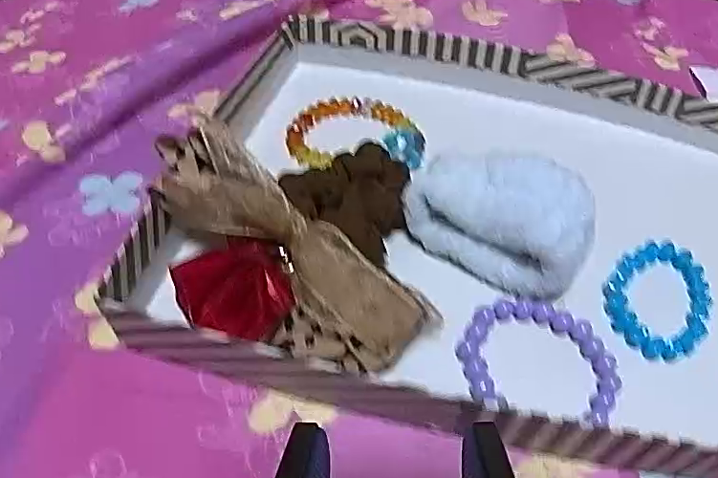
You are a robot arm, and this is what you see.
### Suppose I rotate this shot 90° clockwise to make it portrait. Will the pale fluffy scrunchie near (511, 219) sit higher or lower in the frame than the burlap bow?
lower

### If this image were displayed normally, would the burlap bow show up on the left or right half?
left

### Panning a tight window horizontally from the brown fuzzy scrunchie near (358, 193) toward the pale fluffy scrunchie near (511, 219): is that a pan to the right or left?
right

